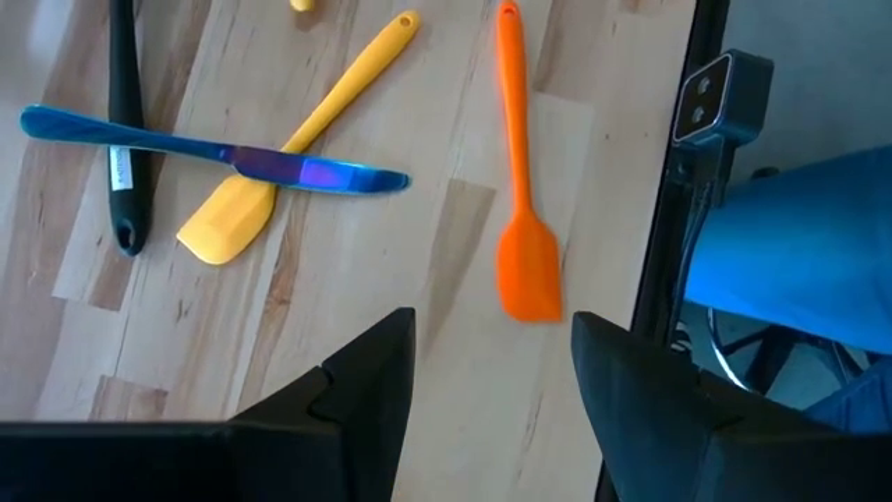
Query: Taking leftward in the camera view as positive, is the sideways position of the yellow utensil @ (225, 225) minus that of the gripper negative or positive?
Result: positive
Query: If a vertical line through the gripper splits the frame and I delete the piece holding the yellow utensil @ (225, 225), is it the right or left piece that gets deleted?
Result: left
